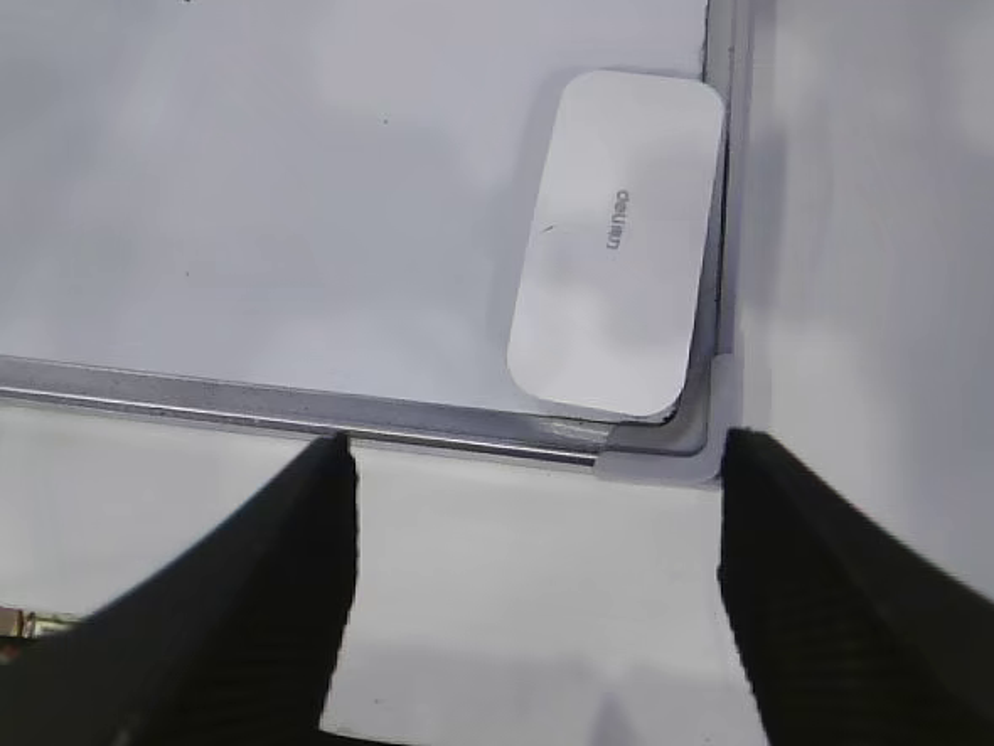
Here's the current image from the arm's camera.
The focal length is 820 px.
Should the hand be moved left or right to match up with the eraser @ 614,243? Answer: right
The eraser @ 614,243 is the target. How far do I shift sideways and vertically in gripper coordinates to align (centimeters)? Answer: right 3.1; down 2.6
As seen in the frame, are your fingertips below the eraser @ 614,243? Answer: yes
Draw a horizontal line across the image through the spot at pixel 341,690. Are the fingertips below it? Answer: no
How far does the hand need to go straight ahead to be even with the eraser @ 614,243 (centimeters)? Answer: 17.7
